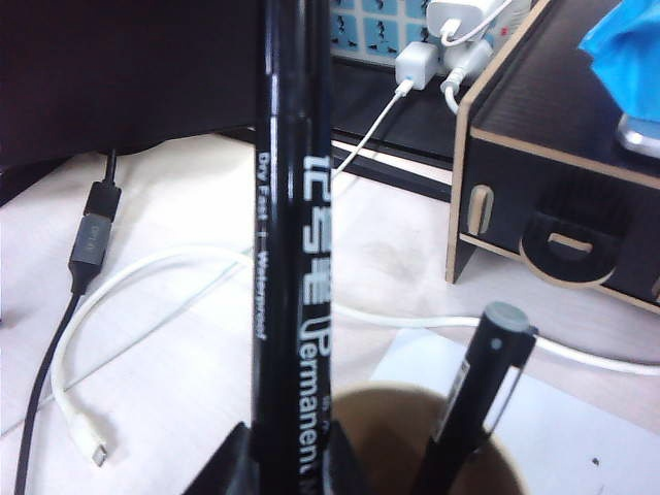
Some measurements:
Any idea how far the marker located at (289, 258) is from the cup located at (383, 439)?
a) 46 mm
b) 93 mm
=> b
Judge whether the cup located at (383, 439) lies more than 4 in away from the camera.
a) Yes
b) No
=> a
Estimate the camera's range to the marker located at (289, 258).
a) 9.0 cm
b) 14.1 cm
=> a
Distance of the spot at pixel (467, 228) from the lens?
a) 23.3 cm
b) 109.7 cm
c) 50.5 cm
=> a
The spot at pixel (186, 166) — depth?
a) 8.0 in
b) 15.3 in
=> b
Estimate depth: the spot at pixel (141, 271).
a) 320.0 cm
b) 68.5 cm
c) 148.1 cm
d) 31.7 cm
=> d
